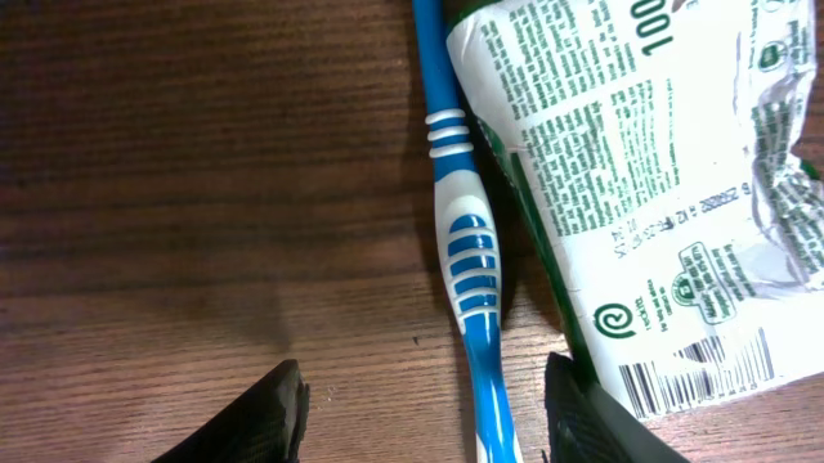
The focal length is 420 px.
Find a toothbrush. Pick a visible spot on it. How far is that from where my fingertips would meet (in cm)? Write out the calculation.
Where the fingertips would meet: at (407, 383), depth ≈ 9.5 cm
Toothbrush: at (465, 225), depth ≈ 8.8 cm
Forward = object depth - fingertip depth = 8.8 - 9.5 = -0.7 cm
Right of the fingertips ≈ 1.2 cm
Down from the fingertips ≈ -3.6 cm
Total distance = √(forward² + right² + down²) = √((-0.7)² + 1.2² + (-3.6)²) = 3.9 cm
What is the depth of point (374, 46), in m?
0.089
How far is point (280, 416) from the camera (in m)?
0.079
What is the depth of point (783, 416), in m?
0.120
